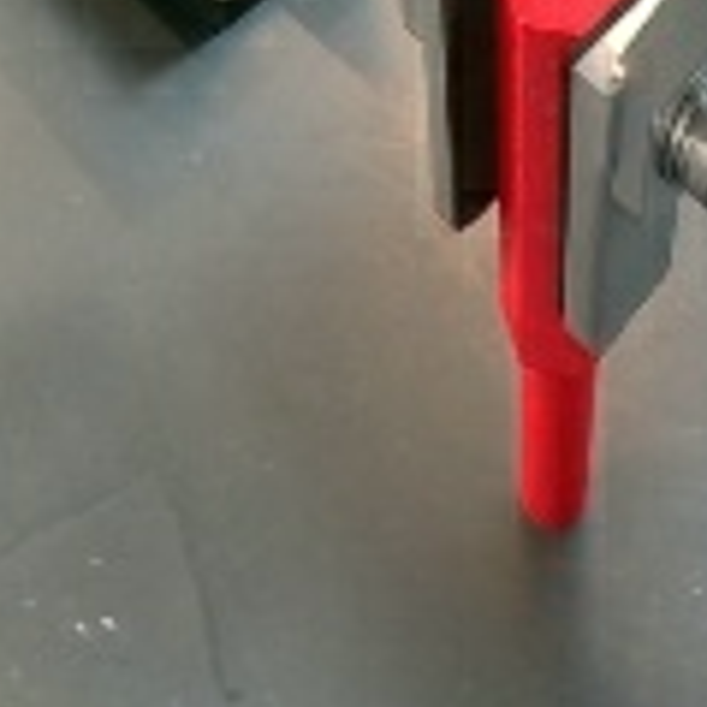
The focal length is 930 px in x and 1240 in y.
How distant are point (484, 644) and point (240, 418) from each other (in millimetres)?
73

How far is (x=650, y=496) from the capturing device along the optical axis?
0.641 feet

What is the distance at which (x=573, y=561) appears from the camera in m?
0.191

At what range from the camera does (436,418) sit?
21.5 centimetres

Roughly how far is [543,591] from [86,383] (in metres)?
0.118

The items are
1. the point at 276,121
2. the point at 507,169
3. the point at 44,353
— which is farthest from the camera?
the point at 276,121

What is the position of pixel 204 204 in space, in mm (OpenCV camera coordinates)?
(-39, -30, 260)

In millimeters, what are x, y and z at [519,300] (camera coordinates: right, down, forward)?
(28, -7, 156)

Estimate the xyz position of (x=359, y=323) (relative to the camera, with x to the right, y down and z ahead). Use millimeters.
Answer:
(2, -5, 232)

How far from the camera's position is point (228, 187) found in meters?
0.262

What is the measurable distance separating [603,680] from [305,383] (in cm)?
8.8

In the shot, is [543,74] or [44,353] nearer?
[543,74]

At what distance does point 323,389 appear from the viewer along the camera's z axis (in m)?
0.224

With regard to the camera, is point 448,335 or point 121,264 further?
point 121,264

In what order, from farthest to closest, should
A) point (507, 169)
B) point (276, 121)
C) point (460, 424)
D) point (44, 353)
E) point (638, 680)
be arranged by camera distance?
1. point (276, 121)
2. point (44, 353)
3. point (460, 424)
4. point (638, 680)
5. point (507, 169)

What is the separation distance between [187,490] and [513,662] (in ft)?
0.264

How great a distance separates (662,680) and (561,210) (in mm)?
81

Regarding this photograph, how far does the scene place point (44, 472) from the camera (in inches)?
8.90

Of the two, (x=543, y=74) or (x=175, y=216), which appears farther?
(x=175, y=216)

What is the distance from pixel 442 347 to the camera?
0.224 m

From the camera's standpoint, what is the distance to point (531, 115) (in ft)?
0.427

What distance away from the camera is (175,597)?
0.204m

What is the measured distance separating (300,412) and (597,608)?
78 mm
